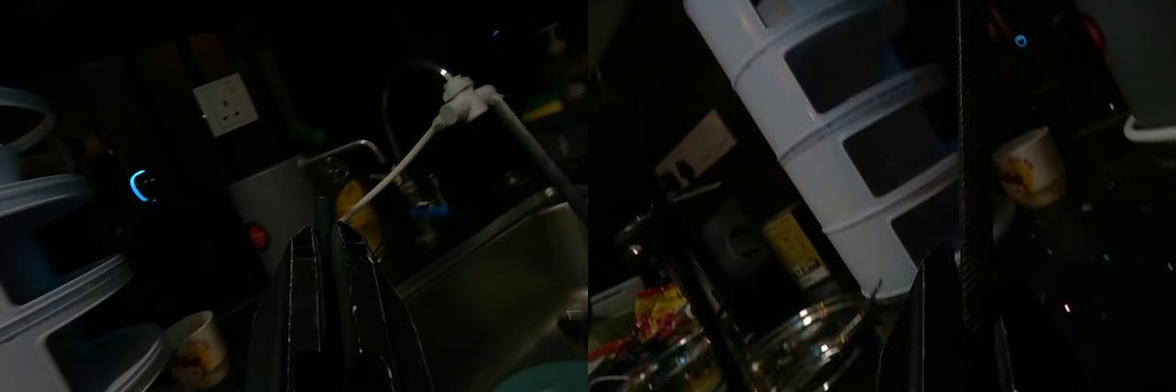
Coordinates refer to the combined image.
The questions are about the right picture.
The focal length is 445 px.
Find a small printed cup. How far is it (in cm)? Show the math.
Position in the image: (1032, 165)
Edges: (1002, 184), (1060, 158)
Span in the image = sqrt((1060 - 1002)^2 + (184 - 158)^2) = 64 px
Physical span: about 7.9 cm
Depth = focal length * physical span / span in the image = 445 * 7.9 / 64 = 54.9 cm
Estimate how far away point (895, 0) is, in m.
0.523
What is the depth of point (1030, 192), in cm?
54.9
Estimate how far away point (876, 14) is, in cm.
50.3
